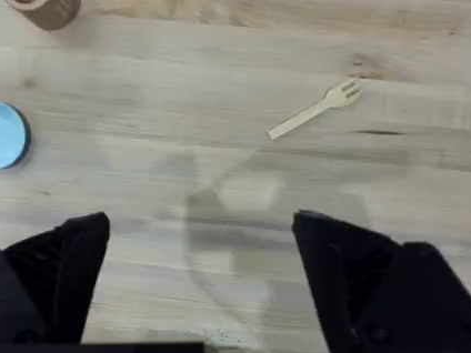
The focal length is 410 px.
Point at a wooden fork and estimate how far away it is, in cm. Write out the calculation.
Pixel: (342, 94)
Edge pixels: (268, 132), (360, 86)
Apparent size = √((360 - 268)² + (132 - 86)²) = 103 px
Physical size ≈ 11.4 cm
Distance = focal length · physical size / apparent size = 410 · 11.4 / 103 = 45.4 cm
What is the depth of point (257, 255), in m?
0.471
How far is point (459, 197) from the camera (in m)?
0.455
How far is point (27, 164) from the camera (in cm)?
48.0
